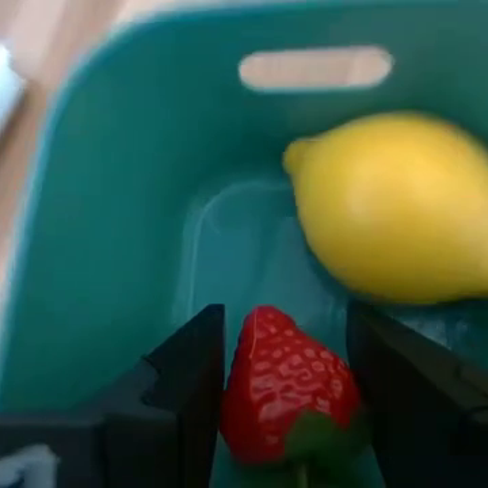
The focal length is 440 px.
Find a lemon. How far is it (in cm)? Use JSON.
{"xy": [403, 205], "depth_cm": 9.0}
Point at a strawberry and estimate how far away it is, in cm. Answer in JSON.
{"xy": [281, 391], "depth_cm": 8.7}
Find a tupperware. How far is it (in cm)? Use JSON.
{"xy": [91, 204], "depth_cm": 10.1}
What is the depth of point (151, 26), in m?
0.092
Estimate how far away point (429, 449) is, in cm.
6.7
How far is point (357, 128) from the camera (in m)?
0.103
